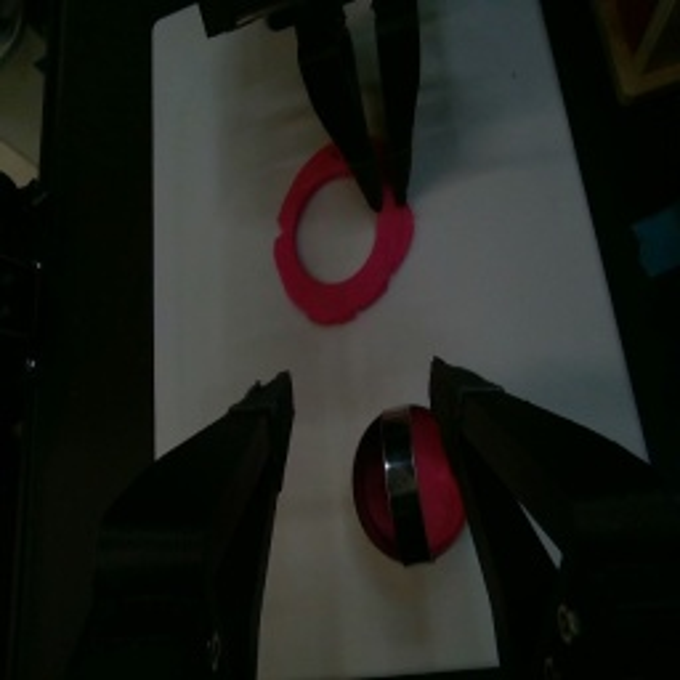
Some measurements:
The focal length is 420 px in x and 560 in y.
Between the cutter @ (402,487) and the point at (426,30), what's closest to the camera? The cutter @ (402,487)
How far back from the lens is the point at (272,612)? 230 mm
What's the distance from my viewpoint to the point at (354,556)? 224 mm
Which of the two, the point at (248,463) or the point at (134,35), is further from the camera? The point at (134,35)
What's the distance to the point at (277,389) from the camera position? 127 mm
